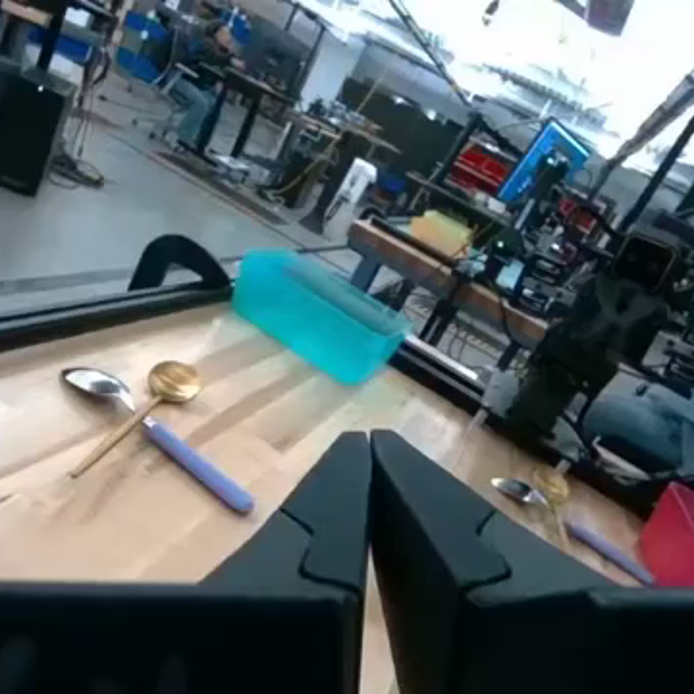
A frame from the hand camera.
how far the lilac handle seen at x=168, y=442 from gripper fingers
[inches] Roughly is fine.
Answer:
13 in
how far the gold spoon seen at x=172, y=378 from gripper fingers
[inches] Roughly is fine.
Answer:
15 in
